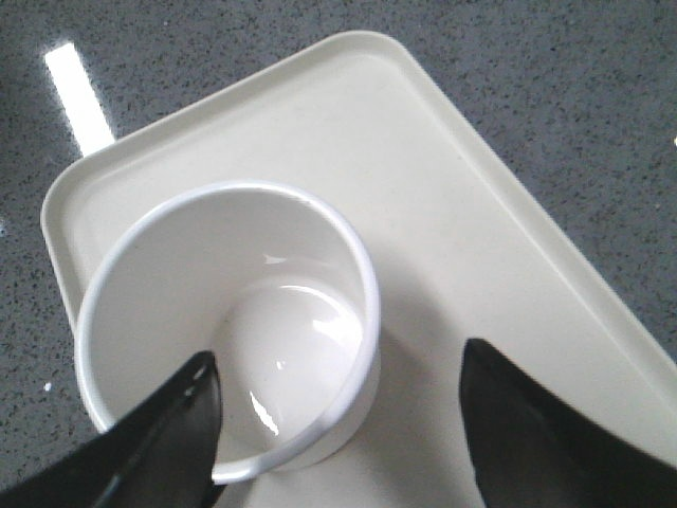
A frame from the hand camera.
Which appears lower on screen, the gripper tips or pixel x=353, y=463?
In the shot, pixel x=353, y=463 appears lower than the gripper tips.
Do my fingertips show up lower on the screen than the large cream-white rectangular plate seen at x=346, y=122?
Yes.
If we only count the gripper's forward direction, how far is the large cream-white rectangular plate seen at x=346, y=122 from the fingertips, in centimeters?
Around 20.4 centimeters to go.
